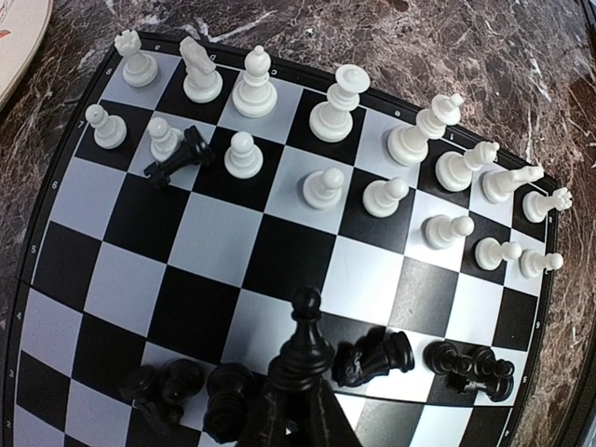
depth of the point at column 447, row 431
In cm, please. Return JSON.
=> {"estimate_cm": 12}
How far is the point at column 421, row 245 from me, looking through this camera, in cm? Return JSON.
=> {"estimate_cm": 14}
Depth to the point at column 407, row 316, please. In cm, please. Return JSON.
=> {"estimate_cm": 13}
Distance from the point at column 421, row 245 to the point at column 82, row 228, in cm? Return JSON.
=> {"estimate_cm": 15}
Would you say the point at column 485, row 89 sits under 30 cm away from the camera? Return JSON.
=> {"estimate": true}
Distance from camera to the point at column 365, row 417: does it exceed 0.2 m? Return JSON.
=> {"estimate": false}
